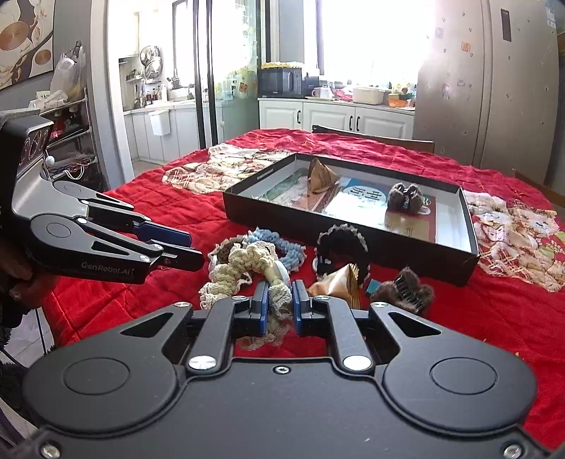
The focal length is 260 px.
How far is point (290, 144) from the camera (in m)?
0.698
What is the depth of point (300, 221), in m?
0.300
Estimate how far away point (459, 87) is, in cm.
104.3
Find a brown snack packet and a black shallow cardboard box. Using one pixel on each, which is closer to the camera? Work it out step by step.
Brown snack packet: pixel (322, 177), depth ≈ 41.2 cm
Black shallow cardboard box: pixel (448, 257), depth ≈ 22.5 cm
Depths: 22.5 < 41.2
Closer to the camera: black shallow cardboard box
